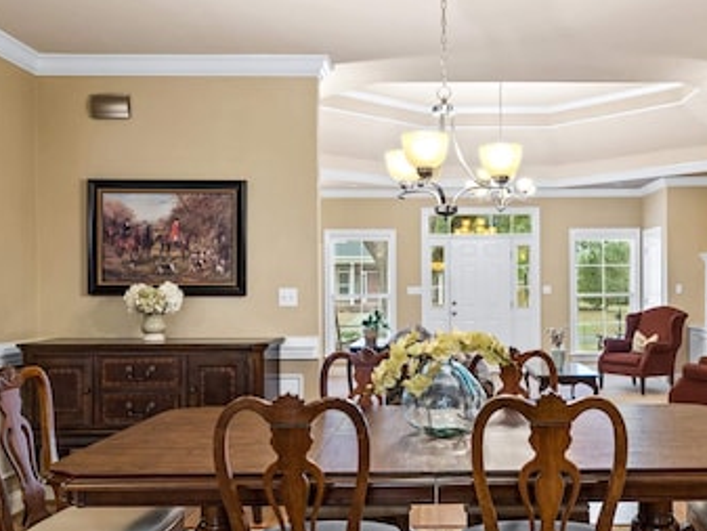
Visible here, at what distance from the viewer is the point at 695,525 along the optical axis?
2646 millimetres

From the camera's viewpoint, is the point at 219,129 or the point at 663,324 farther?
the point at 663,324

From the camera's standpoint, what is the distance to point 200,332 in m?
4.81

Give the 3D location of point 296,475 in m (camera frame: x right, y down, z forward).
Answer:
(-0.15, 0.57, 2.13)

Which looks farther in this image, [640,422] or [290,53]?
[290,53]

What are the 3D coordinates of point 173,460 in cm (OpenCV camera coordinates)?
(-55, 61, 250)

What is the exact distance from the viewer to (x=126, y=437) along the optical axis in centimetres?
292

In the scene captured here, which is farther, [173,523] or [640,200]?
[640,200]

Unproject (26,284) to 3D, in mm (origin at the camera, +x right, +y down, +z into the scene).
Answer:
(-1890, 113, 4824)

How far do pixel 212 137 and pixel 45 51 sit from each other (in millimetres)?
1061

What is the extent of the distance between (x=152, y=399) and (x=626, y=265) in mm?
7562

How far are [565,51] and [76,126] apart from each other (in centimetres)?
295

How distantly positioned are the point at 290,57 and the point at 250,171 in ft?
2.35

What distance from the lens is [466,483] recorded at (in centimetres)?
223

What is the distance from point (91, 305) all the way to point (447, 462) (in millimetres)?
3181

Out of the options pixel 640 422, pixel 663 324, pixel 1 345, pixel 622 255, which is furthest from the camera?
pixel 622 255

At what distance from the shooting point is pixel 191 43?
4509 millimetres

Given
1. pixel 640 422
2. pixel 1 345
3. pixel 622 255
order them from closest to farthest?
pixel 640 422 → pixel 1 345 → pixel 622 255

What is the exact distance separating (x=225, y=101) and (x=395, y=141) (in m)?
4.01

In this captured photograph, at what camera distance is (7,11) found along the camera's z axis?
4126mm

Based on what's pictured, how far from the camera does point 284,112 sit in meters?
4.75

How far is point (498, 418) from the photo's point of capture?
305 cm

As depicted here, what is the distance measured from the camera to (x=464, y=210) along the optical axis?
10.3 meters
